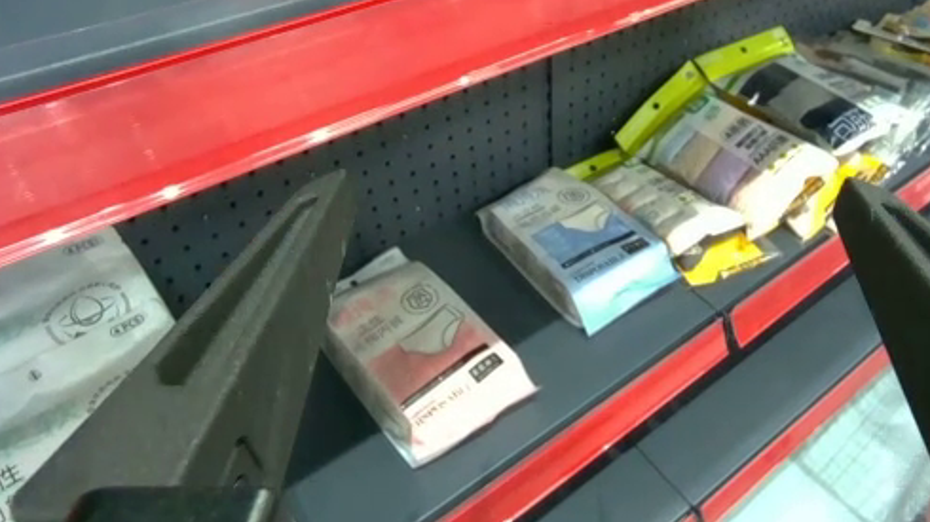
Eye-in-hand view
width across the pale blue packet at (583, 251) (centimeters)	12.8
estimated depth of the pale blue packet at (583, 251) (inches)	25.7
